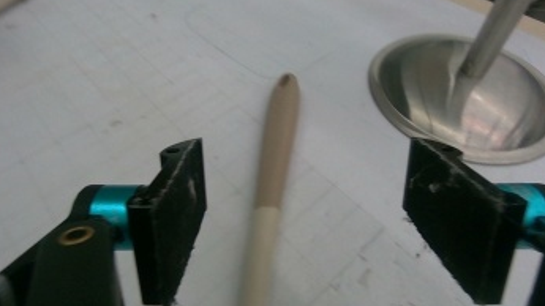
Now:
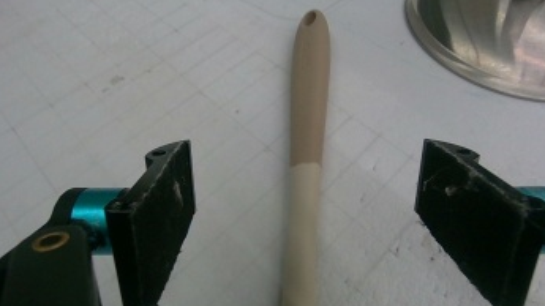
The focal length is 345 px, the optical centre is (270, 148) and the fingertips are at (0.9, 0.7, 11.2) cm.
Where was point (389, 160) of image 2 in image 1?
[340, 207]
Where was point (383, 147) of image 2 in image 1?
[336, 196]
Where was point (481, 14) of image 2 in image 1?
[435, 86]
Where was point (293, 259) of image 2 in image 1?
[247, 290]
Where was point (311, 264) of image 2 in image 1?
[263, 294]
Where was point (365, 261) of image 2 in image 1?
[309, 294]
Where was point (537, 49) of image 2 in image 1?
[481, 118]
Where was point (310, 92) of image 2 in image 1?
[277, 145]
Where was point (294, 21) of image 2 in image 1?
[273, 80]
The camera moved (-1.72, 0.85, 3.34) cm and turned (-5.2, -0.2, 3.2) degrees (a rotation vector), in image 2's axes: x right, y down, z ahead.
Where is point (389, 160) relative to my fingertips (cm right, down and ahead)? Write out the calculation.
In image 1: (340, 207)
Lens distortion: small
Without the rotation = (340, 207) rotated by (5.2, 0.2, -3.2) degrees = (343, 171)
Disparity in x = 343 − 389 = -46 px
Pixels from centre = 343 − 270 = 73 px
Depth = (focal length × move right − pixels from centre × move ahead) / disparity = (345 × (-1.72) − 73 × 3.34) / (-46) = (-593.4 − 243.82) / (-46) = -837.22 / (-46) = 18.2 cm
Right of the camera = (x − centre x) × depth / focal length = (389 − 270) × 18.2 / 345 = 6.3 cm
Down from the camera = (y − centre y) × depth / focal length = (160 − 148) × 18.2 / 345 = 0.6 cm
Offset = (right, down, depth) − fingertips = (6.3, 0.6, 18.2) − (0.9, 0.7, 11.2) = (5.4, -0.1, 7.0) cm
Would the fingertips close on that exact spot? no
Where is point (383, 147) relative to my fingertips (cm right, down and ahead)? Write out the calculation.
In image 1: (336, 196)
Lens distortion: small
Without the rotation = (336, 196) rotated by (5.2, 0.2, -3.2) degrees = (338, 161)
Disparity in x = 338 − 383 = -45 px
Pixels from centre = 338 − 270 = 68 px
Depth = (focal length × move right − pixels from centre × move ahead) / disparity = (345 × (-1.72) − 68 × 3.34) / (-45) = (-593.4 − 227.12) / (-45) = -820.52 / (-45) = 18.2 cm
Right of the camera = (x − centre x) × depth / focal length = (383 − 270) × 18.2 / 345 = 6.0 cm
Down from the camera = (y − centre y) × depth / focal length = (147 − 148) × 18.2 / 345 = -0.1 cm
Offset = (right, down, depth) − fingertips = (6.0, -0.1, 18.2) − (0.9, 0.7, 11.2) = (5.1, -0.8, 7.0) cm
Would the fingertips close on that exact spot? no
